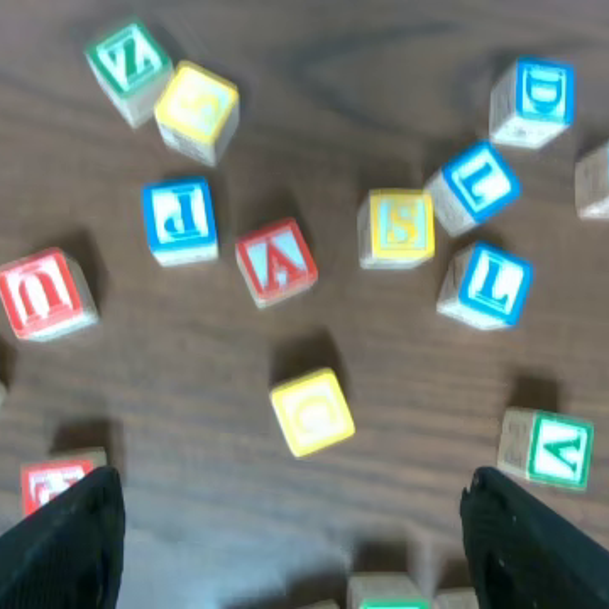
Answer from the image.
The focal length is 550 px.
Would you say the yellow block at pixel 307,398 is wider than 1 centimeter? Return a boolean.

True

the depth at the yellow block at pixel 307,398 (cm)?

24 centimeters.

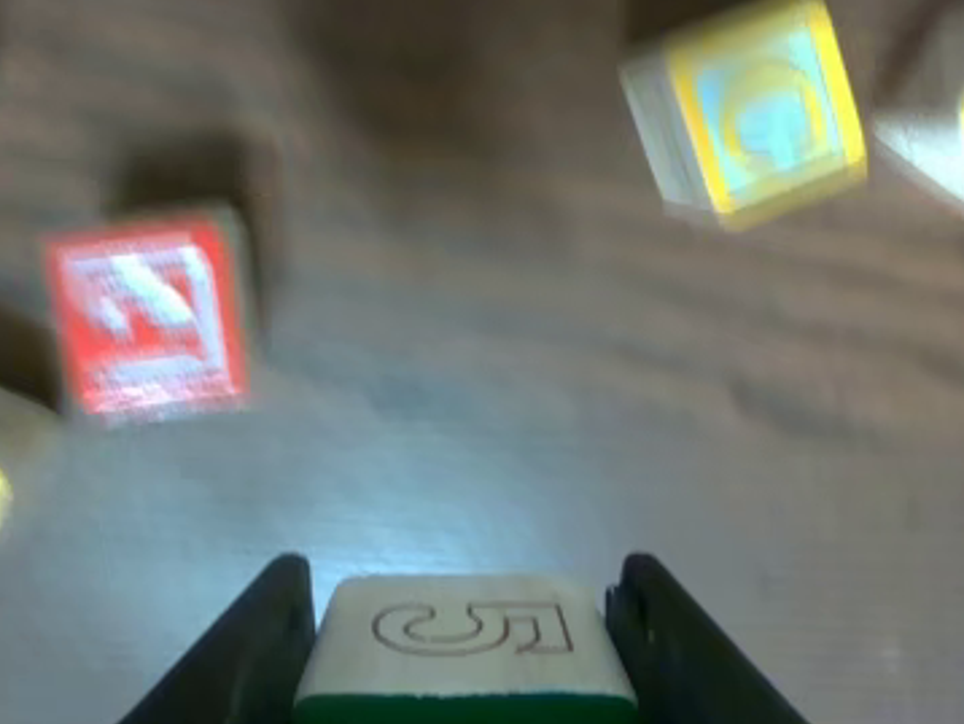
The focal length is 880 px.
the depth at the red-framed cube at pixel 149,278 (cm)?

15 centimeters.

